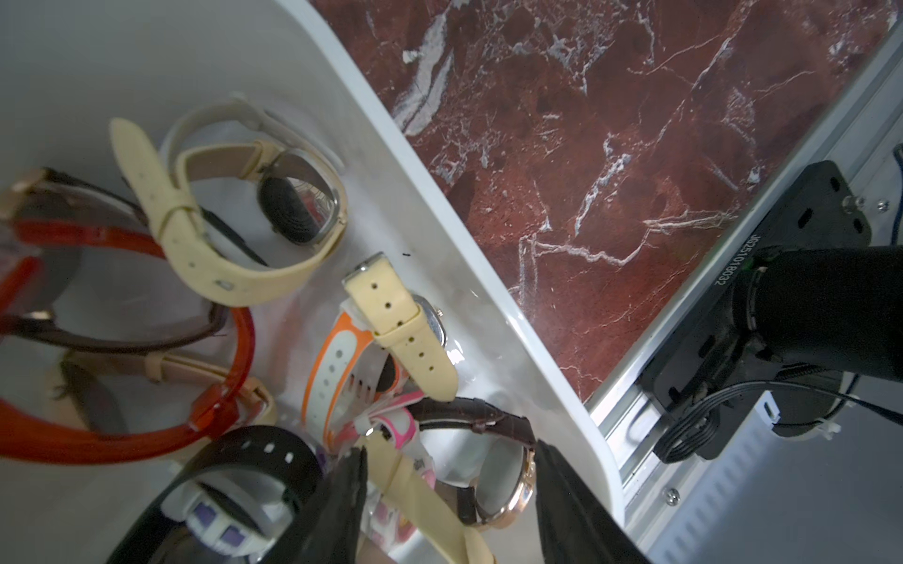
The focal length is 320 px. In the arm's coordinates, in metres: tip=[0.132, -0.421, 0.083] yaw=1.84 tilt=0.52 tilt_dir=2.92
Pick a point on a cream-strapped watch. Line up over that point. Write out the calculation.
Cream-strapped watch: pixel (396, 320)
Where the gripper would land: (427, 407)
Gap right in the image ~ -0.016 m
Gap up in the image ~ 0.040 m
Image right, in the arm's axes = (cos(yaw), sin(yaw)) = (cos(1.84), sin(1.84)) = (-0.266, 0.964)
Image up, in the arm's axes = (-sin(yaw), cos(yaw)) = (-0.964, -0.266)
Move = gap right * image right + gap up * image up = -0.016 * (-0.266, 0.964) + 0.040 * (-0.964, -0.266) = (-0.034, -0.026) m
New position = tip + move = (0.132, -0.421) + (-0.034, -0.026) = (0.098, -0.447) m
Distance to move = sqrt((-0.034)**2 + (-0.026)**2) = 0.043 m
Already lined up (within 0.02 m)? 0.043 >= 0.02, so no
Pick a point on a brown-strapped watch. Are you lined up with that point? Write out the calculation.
Brown-strapped watch: pixel (487, 504)
Where the gripper would land: (427, 407)
Gap right in the image ~ 0.029 m
Gap up in the image ~ -0.046 m
Image right, in the arm's axes = (cos(yaw), sin(yaw)) = (cos(1.84), sin(1.84)) = (-0.266, 0.964)
Image up, in the arm's axes = (-sin(yaw), cos(yaw)) = (-0.964, -0.266)
Move = gap right * image right + gap up * image up = 0.029 * (-0.266, 0.964) + (-0.046) * (-0.964, -0.266) = (0.037, 0.040) m
New position = tip + move = (0.132, -0.421) + (0.037, 0.040) = (0.169, -0.381) m
Distance to move = sqrt(0.037**2 + 0.040**2) = 0.054 m
Lined up (within 0.02 m)? 0.054 >= 0.02, so no
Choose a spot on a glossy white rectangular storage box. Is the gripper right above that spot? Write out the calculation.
Glossy white rectangular storage box: pixel (95, 61)
Where the gripper would land: (427, 407)
Gap right in the image ~ -0.109 m
Gap up in the image ~ 0.117 m
Image right, in the arm's axes = (cos(yaw), sin(yaw)) = (cos(1.84), sin(1.84)) = (-0.266, 0.964)
Image up, in the arm's axes = (-sin(yaw), cos(yaw)) = (-0.964, -0.266)
Move = gap right * image right + gap up * image up = -0.109 * (-0.266, 0.964) + 0.117 * (-0.964, -0.266) = (-0.084, -0.136) m
New position = tip + move = (0.132, -0.421) + (-0.084, -0.136) = (0.048, -0.557) m
Distance to move = sqrt((-0.084)**2 + (-0.136)**2) = 0.160 m
Lined up (within 0.02 m)? 0.160 >= 0.02, so no
